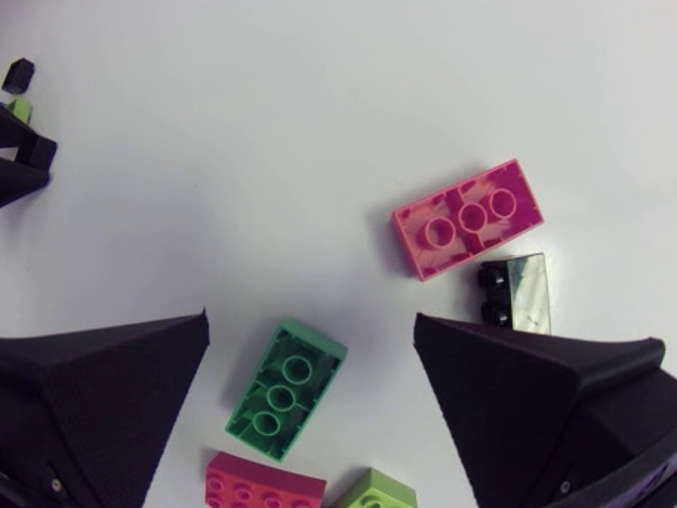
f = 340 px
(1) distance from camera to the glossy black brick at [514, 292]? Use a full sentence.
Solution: Measured from the camera, the glossy black brick at [514, 292] is 12.1cm away.
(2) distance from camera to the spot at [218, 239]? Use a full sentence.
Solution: Measured from the camera, the spot at [218, 239] is 16.6cm away.
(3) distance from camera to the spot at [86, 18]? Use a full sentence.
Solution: Measured from the camera, the spot at [86, 18] is 19.2cm away.
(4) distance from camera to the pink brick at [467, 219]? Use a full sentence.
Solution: Measured from the camera, the pink brick at [467, 219] is 14.0cm away.
